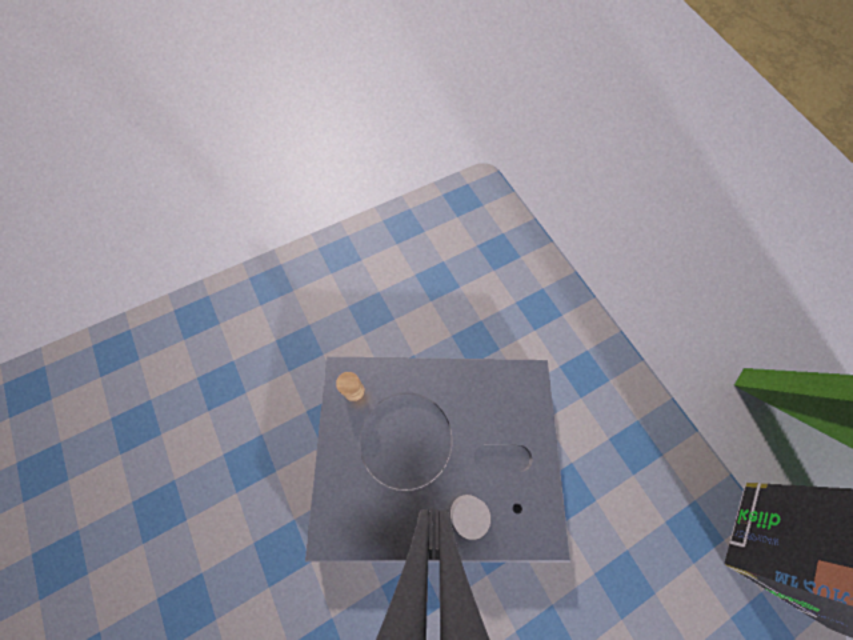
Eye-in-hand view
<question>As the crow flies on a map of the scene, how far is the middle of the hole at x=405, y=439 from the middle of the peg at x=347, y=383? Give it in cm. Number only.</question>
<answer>4.2</answer>
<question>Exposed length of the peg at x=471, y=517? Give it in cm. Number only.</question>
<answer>1.5</answer>
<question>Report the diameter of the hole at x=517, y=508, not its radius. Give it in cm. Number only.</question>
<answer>0.5</answer>
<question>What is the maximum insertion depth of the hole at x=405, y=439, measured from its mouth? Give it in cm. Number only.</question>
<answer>0.7</answer>
